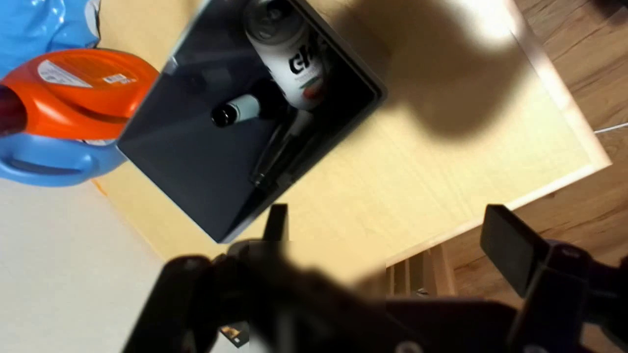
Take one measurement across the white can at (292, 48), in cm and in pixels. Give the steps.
Physical size: about 5.2 cm
Edges: (265, 65), (313, 35)
Size in pixels = sqrt((313 - 265)^2 + (65 - 35)^2) = 57 px
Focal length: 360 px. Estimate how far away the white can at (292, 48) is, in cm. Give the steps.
Depth = focal length * physical size / size in pixels = 360 * 5.2 / 57 = 32.8 cm
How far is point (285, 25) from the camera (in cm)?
30.6
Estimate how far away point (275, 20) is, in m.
0.307
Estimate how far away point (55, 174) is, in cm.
62.5
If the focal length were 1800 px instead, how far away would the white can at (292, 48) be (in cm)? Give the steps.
Depth = focal length * physical size / size in pixels = 1800 * 5.2 / 57 = 164.2 cm
